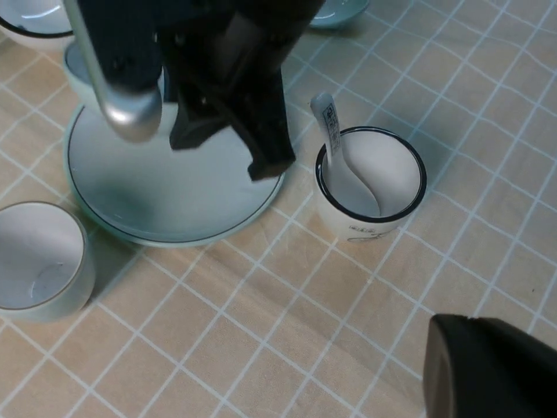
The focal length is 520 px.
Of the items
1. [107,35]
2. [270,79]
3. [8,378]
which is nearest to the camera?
[107,35]

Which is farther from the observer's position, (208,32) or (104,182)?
(104,182)

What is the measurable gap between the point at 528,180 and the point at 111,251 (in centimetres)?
35.8

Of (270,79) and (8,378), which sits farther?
(8,378)

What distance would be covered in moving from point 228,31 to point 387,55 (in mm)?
309

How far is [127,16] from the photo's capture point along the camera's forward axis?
21.7cm

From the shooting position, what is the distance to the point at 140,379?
364 mm

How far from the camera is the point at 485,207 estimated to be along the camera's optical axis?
0.447m

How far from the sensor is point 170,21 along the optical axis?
0.756ft

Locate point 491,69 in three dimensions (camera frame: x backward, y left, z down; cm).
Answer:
(-51.7, -20.8, -13.5)

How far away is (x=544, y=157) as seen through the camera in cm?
47.6

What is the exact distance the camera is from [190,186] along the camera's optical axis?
427 mm

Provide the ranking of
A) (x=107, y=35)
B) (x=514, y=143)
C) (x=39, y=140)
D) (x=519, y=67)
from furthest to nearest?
(x=519, y=67), (x=514, y=143), (x=39, y=140), (x=107, y=35)

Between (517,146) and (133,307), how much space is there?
0.360 m

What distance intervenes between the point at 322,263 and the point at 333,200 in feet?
0.259

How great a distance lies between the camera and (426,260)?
42.1 cm

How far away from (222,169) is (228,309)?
118 mm

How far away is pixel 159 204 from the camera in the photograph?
0.416 meters

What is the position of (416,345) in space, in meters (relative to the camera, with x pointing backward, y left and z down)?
(-0.390, -0.102, 0.101)

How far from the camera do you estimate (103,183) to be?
0.415 metres

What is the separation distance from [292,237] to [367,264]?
0.063 meters

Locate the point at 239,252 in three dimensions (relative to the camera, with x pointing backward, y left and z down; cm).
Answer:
(-41.2, 3.1, 3.4)

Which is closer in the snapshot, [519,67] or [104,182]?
[104,182]
